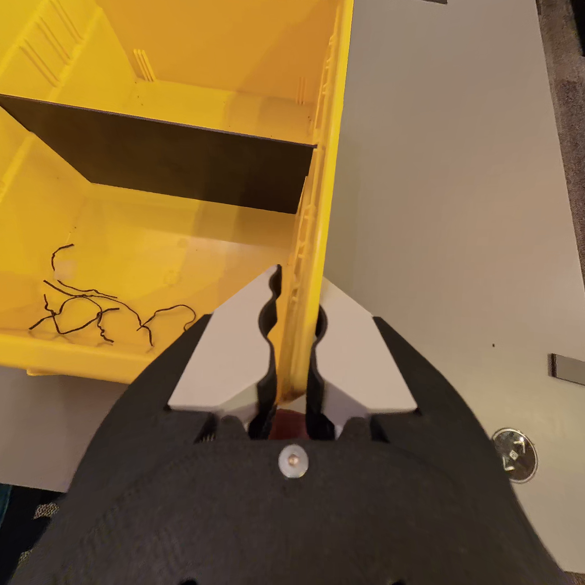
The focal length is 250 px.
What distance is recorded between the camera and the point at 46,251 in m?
0.19

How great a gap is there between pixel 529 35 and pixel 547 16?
6.790ft

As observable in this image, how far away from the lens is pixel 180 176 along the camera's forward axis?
0.616ft

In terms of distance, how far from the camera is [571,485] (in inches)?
6.85

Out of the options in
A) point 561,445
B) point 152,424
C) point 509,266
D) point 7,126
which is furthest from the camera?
point 509,266

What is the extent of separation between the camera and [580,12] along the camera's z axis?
140.8 centimetres

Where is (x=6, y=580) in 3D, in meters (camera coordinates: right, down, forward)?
(-0.284, 0.286, 0.244)

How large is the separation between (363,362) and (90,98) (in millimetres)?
292

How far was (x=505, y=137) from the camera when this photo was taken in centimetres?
25.7

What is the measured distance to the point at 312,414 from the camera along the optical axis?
0.544ft

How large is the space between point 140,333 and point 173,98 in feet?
0.74

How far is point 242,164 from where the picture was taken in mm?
166

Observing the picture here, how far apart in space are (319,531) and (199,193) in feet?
0.72

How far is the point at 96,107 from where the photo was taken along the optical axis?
0.680ft

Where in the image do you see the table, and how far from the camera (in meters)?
(443, 189), 0.236 meters

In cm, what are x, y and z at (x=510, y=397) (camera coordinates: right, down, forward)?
(16.7, 8.0, 18.8)

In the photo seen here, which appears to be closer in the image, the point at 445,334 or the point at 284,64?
the point at 445,334

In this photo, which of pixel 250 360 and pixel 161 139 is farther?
pixel 161 139
